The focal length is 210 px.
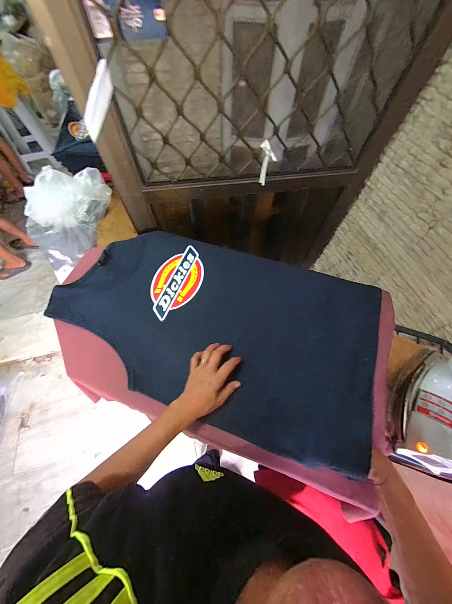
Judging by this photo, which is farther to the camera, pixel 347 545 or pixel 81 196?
pixel 81 196

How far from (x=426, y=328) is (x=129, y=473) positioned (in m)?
0.76

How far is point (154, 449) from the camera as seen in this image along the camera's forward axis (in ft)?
1.18

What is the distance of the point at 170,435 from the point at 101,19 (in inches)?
26.34

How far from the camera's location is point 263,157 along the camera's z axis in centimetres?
53.1

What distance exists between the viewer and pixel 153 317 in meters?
0.55

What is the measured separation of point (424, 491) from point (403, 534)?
1.111 ft

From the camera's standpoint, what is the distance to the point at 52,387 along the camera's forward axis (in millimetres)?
1258

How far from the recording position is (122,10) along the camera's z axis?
0.32 metres

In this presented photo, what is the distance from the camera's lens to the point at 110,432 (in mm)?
1215

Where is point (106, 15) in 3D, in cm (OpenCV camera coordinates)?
(-17.9, -42.9, 32.1)

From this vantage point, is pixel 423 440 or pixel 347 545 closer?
pixel 423 440

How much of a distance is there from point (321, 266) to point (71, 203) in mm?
1221

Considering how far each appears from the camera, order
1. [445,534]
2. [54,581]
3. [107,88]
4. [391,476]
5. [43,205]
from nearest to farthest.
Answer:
1. [54,581]
2. [391,476]
3. [107,88]
4. [445,534]
5. [43,205]

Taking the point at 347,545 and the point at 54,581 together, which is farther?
the point at 347,545

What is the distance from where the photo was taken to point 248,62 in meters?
0.38

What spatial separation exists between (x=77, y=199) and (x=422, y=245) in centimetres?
136.6

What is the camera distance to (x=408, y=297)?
607 millimetres

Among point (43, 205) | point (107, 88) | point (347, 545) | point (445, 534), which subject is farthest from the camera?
point (43, 205)

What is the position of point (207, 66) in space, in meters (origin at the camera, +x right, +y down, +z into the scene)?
(-0.039, -0.490, 0.446)

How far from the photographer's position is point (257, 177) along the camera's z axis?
22.66 inches

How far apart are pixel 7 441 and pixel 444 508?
1.75 metres

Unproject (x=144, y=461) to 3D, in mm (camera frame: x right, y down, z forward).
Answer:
(-133, 260, 350)
